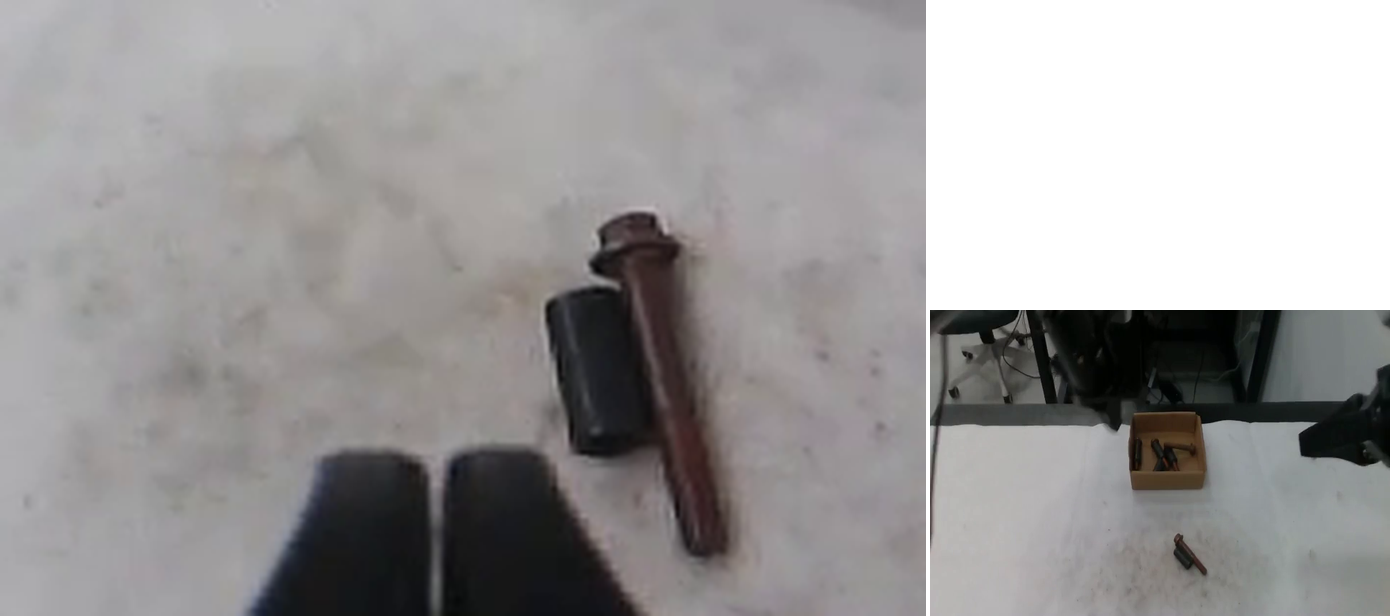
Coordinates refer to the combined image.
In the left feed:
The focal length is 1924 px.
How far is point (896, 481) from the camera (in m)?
0.39
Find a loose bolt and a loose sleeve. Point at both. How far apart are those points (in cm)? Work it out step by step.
Loose bolt: at (668, 398), depth ≈ 40.8 cm
Loose sleeve: at (590, 371), depth ≈ 41.3 cm
Gap across the image ≈ 1.7 cm
Depth gap = 41.3 - 40.8 = 0.5 cm
Distance = √(gap across the image² + depth gap²) = √(1.7² + 0.5²) = 1.8 cm
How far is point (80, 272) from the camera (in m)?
0.50
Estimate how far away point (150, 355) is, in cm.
47.6
